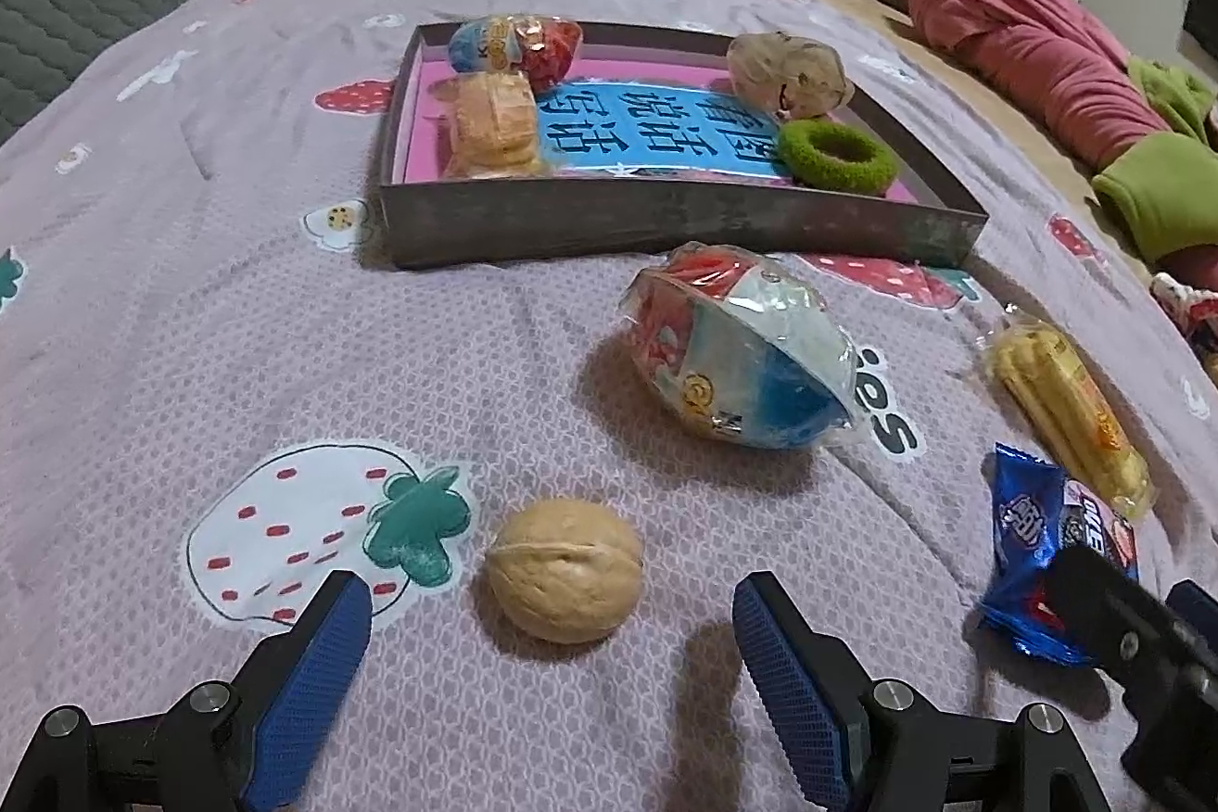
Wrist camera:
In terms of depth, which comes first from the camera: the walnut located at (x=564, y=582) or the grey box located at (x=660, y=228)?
the walnut

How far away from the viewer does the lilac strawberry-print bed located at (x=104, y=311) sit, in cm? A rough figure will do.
18cm

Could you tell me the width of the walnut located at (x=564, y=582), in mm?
36mm

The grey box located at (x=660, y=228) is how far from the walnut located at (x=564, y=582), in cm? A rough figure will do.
16cm

